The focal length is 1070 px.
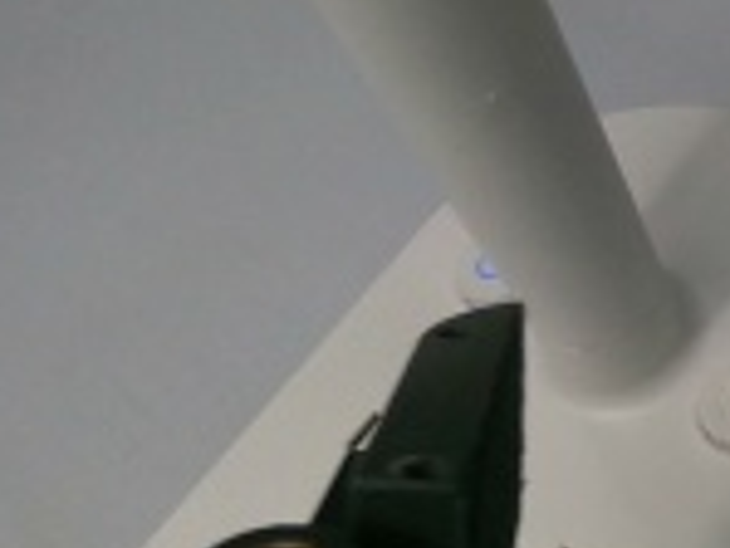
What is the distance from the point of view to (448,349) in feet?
0.31

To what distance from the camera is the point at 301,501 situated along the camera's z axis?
0.595 ft

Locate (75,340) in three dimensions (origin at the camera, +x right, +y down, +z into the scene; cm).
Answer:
(-6.7, 1.6, 27.6)

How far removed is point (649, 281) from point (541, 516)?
40mm

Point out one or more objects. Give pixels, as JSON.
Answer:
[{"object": "small blue light", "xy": [487, 266]}]

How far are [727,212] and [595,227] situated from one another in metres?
0.05

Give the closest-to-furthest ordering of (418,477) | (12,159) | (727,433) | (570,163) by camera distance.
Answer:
(418,477) → (570,163) → (727,433) → (12,159)

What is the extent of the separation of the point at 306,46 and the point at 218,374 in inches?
3.90

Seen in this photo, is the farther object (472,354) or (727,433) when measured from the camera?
(727,433)

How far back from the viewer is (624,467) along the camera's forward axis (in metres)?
0.16

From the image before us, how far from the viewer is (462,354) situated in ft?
0.30

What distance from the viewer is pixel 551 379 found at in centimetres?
16.7

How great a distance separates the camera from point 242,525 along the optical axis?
185 millimetres

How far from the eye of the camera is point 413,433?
7.9 centimetres

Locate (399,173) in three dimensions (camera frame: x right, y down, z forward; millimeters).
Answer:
(9, -24, 256)

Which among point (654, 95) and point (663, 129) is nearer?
point (663, 129)

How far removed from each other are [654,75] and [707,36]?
15 mm

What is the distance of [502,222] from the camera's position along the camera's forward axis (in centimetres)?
13.2
